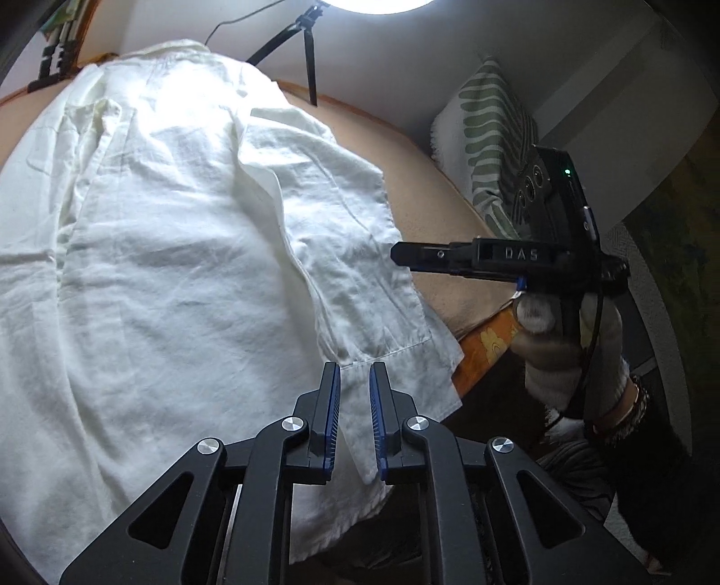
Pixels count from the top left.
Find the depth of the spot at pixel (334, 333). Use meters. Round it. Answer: approx. 0.16 m
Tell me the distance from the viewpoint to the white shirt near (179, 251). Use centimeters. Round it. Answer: approx. 14 cm
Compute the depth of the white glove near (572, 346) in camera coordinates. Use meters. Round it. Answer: approx. 0.16 m
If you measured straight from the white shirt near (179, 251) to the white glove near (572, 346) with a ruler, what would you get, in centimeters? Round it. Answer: approx. 27 cm
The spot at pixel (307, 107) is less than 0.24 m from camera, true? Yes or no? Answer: no
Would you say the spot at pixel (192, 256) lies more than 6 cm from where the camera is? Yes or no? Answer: yes
